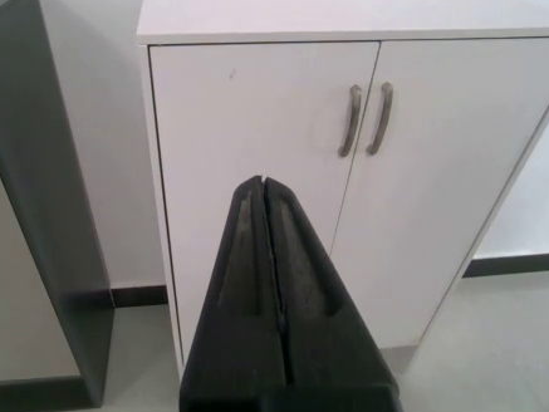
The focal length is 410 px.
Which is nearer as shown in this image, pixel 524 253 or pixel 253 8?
pixel 253 8

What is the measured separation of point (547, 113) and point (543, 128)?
0.083 ft

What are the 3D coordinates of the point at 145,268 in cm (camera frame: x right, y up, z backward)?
(-33.8, -16.2, -102.7)

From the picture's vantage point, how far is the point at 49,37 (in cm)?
65.8

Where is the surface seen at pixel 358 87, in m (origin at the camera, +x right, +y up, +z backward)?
(0.108, 0.156, -0.549)

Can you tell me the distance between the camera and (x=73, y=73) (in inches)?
27.53

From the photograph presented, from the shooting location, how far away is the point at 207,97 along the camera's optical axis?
516 millimetres

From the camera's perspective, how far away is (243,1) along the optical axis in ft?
1.858

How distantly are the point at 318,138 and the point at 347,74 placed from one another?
0.099m

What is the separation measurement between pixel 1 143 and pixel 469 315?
4.163 feet

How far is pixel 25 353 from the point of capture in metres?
0.706

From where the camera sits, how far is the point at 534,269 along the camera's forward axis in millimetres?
1433

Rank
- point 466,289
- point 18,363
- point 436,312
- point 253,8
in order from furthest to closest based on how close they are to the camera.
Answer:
point 466,289, point 436,312, point 18,363, point 253,8

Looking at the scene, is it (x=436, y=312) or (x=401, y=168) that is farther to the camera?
(x=436, y=312)

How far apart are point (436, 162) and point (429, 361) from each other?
0.686 meters

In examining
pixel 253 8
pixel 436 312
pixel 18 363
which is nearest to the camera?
pixel 253 8

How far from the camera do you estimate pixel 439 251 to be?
834 millimetres

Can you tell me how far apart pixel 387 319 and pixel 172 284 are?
0.517 m

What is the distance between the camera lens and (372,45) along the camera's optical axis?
1.711ft

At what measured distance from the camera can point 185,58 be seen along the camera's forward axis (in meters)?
0.476

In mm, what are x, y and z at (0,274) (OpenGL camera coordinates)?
(-426, -107, -585)

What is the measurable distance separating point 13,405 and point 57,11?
0.803m
